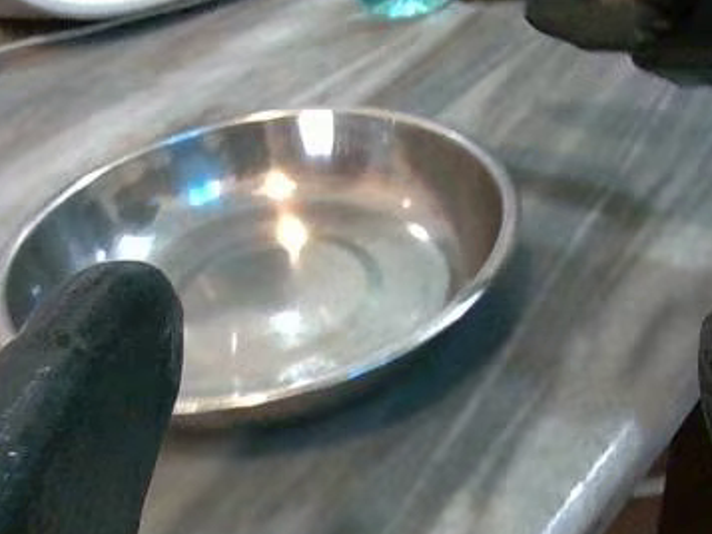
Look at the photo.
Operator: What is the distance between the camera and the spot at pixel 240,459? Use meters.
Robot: The spot at pixel 240,459 sits about 0.204 meters away.
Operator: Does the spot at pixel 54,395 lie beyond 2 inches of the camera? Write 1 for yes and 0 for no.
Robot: 1
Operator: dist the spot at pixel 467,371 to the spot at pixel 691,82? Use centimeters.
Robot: Somewhere around 11.0 centimeters.
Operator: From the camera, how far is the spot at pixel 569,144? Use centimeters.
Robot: Its depth is about 31.2 centimeters.
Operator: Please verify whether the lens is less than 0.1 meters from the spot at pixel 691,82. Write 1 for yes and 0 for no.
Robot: 0
